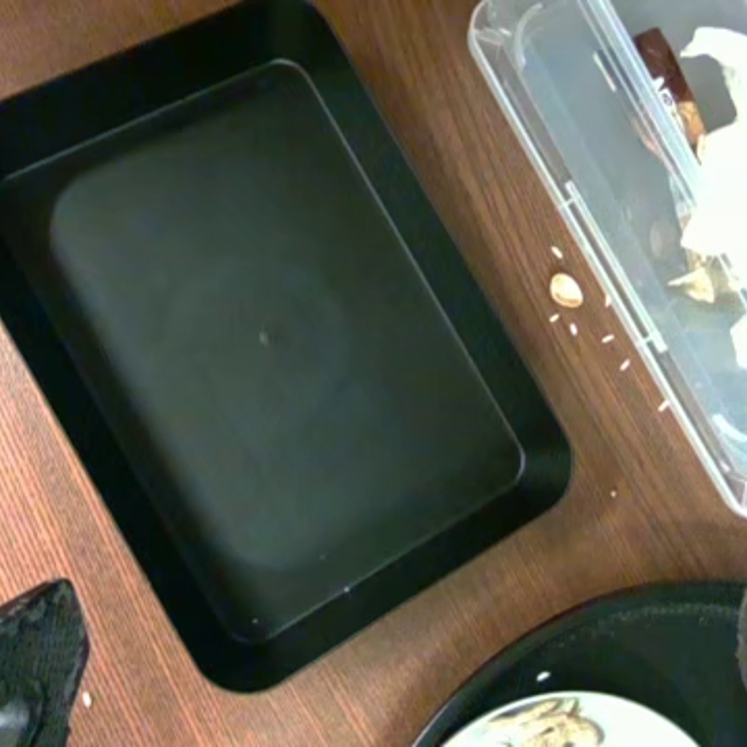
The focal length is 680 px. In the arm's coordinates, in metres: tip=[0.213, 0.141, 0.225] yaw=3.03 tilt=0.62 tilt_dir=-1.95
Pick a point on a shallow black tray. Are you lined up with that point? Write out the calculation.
Shallow black tray: at (274, 362)
Spot straight below the gripper: (324, 508)
Offset right in the picture ≈ -0.026 m
Offset up in the picture ≈ 0.071 m
Picture right, in the arm's axes = (cos(yaw), sin(yaw)) = (cos(3.03), sin(3.03)) = (-0.994, 0.111)
Picture up, in the arm's axes = (-sin(yaw), cos(yaw)) = (-0.111, -0.994)
Move = offset right × picture right + offset up × picture up = -0.026 × (-0.994, 0.111) + 0.071 × (-0.111, -0.994) = (0.018, -0.073) m
Goal = tip + move = (0.213, 0.141) + (0.018, -0.073) = (0.231, 0.068) m
Length of the move = √(0.018² + (-0.073)²) = 0.075 m
Lined up (within 0.02 m)? 0.075 ≥ 0.02, so no
